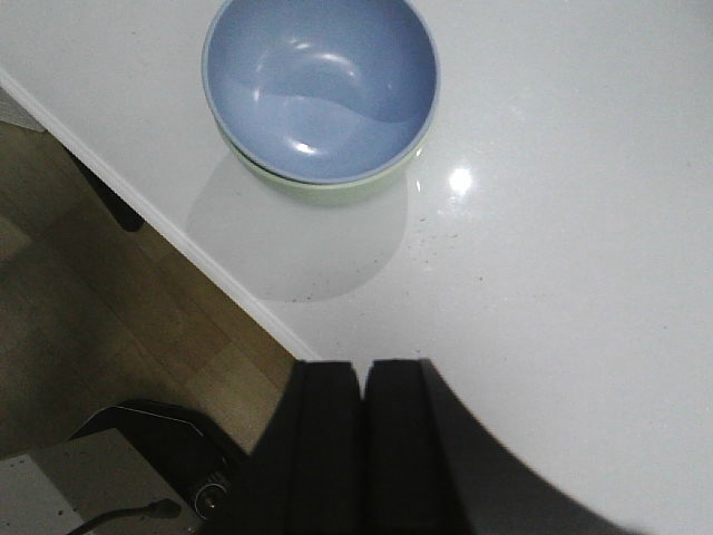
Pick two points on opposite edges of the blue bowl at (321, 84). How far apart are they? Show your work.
Physical size ≈ 13.2 cm
Edge pixels: (205, 94), (435, 94)
Size in the image = 435 - 205 = 230 px
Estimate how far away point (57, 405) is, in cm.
102.0
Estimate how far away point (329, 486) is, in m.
0.078
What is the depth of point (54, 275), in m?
1.126
